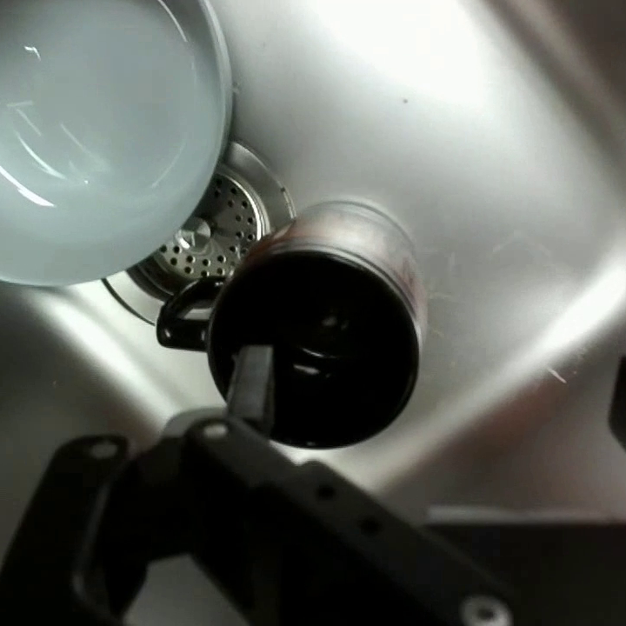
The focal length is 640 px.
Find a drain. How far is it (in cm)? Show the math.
Position in the image: (245, 209)
Edges: (138, 315), (270, 172)
Size in pixels = √((270 - 138)² + (315 - 172)²) = 195 px
True size ≈ 11.0 cm
Distance from the camera = focal length × true size / size in pixels = 640 × 11.0 / 195 = 36.1 cm
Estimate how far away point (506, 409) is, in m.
0.35
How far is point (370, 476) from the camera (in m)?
0.37
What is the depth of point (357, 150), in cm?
33.1
